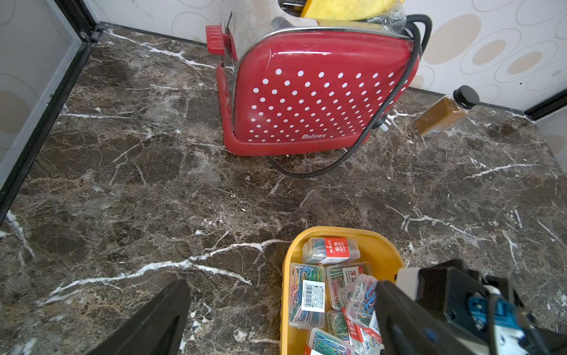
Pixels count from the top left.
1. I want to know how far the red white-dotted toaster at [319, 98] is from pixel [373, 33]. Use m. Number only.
0.079
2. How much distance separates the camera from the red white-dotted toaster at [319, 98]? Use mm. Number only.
243
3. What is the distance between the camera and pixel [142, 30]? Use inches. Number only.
16.5
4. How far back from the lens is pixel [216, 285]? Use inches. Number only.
10.4
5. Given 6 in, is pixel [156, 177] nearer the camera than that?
no
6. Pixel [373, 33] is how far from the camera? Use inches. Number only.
8.2
